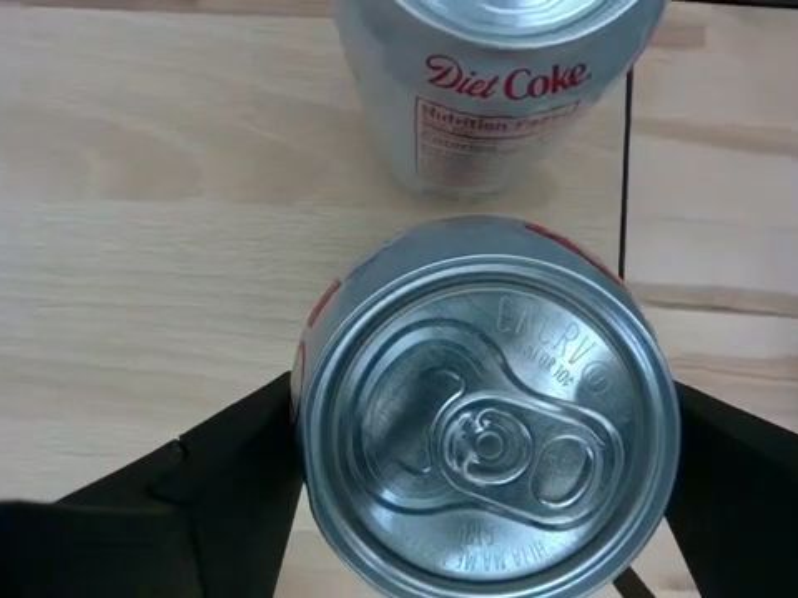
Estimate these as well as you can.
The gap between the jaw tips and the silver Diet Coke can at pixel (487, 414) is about 3.0 centimeters.
